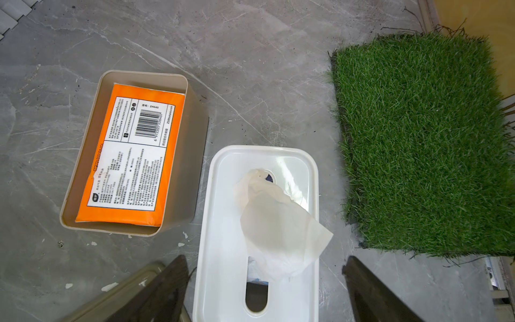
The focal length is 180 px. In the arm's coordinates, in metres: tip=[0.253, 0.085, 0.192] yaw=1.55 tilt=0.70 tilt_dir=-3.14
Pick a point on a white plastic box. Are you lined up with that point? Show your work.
White plastic box: at (223, 223)
Spot straight below the gripper: (265, 227)
Gap right in the image ≈ -0.047 m
Gap up in the image ≈ 0.011 m
Image right, in the arm's axes = (cos(yaw), sin(yaw)) = (cos(1.55), sin(1.55)) = (0.021, 1.000)
Image up, in the arm's axes = (-sin(yaw), cos(yaw)) = (-1.000, 0.021)
Move = gap right × image right + gap up × image up = -0.047 × (0.021, 1.000) + 0.011 × (-1.000, 0.021) = (-0.012, -0.047) m
New position = tip + move = (0.253, 0.085) + (-0.012, -0.047) = (0.241, 0.038) m
Length of the move = √((-0.012)² + (-0.047)²) = 0.049 m
Lined up (within 0.02 m)? 0.049 ≥ 0.02, so no
